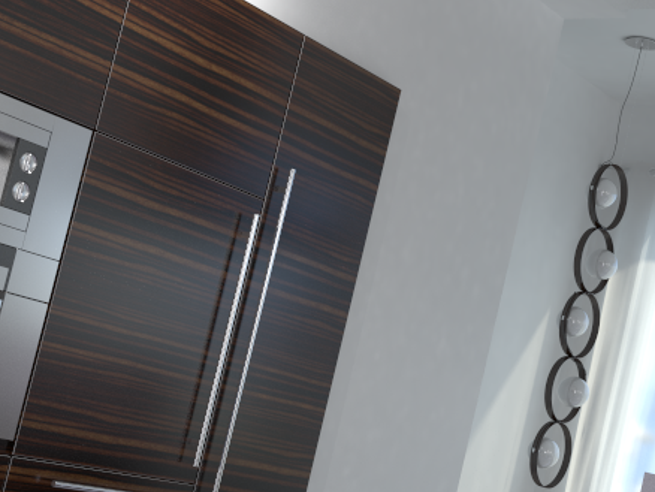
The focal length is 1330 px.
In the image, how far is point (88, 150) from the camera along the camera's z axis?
156 inches

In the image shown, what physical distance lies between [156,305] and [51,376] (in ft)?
1.49

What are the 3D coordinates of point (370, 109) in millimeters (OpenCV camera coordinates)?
(156, -505, 4968)

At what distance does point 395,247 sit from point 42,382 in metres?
1.82

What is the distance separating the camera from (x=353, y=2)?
4926mm

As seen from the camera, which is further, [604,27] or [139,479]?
[604,27]

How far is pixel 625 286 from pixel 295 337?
3647 millimetres

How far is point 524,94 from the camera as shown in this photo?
19.3ft

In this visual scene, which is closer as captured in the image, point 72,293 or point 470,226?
point 72,293

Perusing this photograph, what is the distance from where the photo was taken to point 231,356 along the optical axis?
4523 millimetres

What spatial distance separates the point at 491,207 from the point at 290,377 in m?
1.45

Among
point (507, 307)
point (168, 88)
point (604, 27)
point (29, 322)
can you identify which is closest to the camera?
point (29, 322)

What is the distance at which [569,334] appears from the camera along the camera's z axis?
679 cm

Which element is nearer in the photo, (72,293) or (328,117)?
(72,293)

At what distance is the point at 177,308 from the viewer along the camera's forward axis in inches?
169

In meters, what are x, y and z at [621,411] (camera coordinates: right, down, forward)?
(1.69, 0.96, 7.77)

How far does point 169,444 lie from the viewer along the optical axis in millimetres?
4342

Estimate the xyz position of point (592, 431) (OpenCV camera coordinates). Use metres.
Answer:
(1.54, 1.08, 7.82)

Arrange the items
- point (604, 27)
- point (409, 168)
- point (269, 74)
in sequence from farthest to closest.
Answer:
point (604, 27), point (409, 168), point (269, 74)

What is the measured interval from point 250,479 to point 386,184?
4.22 ft

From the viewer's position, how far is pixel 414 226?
5363mm

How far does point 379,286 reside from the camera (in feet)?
17.1

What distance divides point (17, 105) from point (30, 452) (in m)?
1.03
